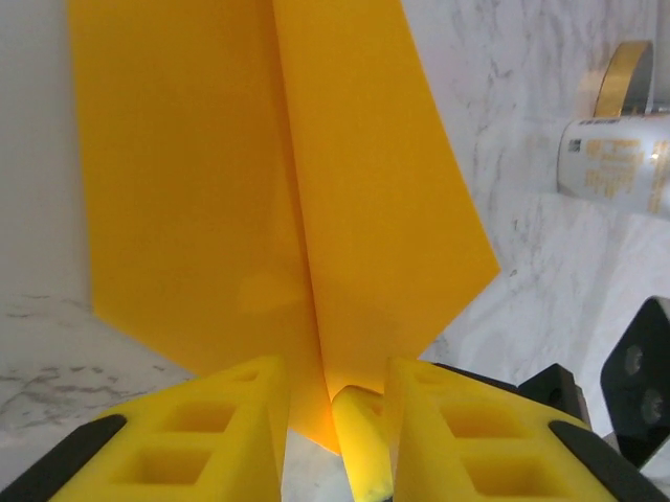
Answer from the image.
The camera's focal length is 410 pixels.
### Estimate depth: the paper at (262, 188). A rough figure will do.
That's 11 centimeters.

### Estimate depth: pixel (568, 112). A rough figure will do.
That's 32 centimeters.

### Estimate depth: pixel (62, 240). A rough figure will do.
That's 8 centimeters.

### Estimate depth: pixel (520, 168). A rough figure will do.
That's 27 centimeters.

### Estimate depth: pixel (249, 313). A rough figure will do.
That's 12 centimeters.

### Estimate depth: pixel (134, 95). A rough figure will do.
That's 9 centimeters.

